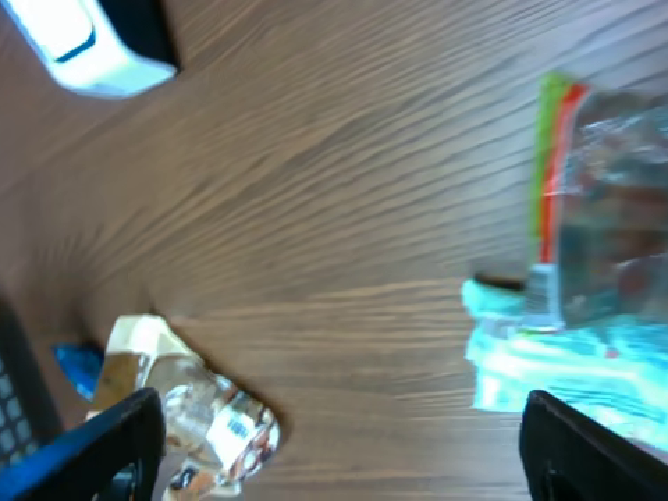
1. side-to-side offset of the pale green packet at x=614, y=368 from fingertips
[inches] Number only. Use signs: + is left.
-6.3
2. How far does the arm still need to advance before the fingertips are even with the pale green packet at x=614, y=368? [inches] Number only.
5.5
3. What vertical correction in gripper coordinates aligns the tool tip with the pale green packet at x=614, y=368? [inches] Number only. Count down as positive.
4.0
